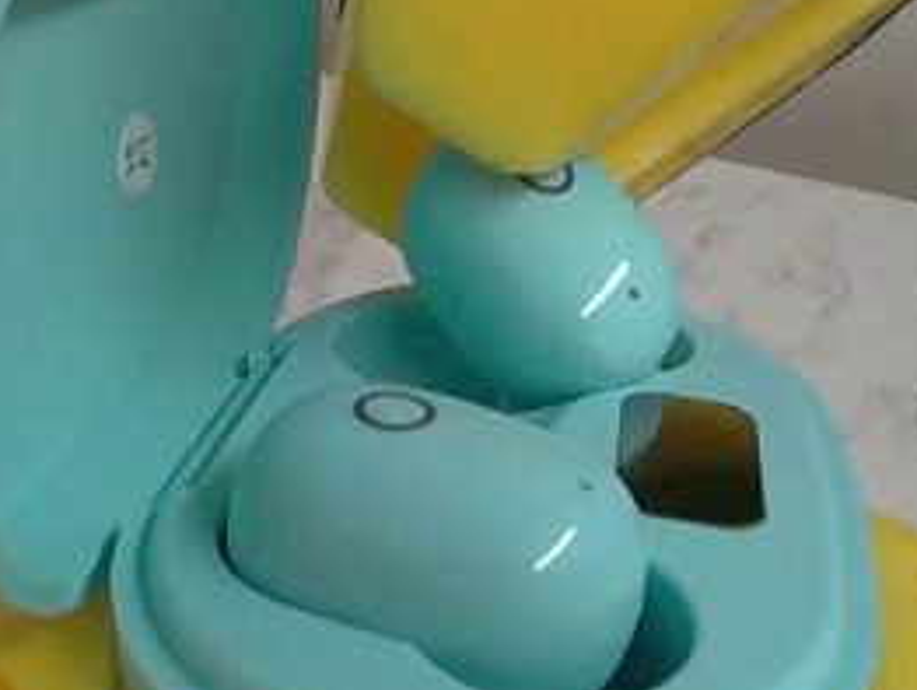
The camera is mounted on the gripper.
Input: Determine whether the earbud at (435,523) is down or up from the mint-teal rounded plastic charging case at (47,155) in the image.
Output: down
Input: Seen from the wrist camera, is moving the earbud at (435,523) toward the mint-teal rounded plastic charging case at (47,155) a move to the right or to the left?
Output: left
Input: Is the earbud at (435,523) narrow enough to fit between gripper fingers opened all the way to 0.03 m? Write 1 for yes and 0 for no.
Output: 1
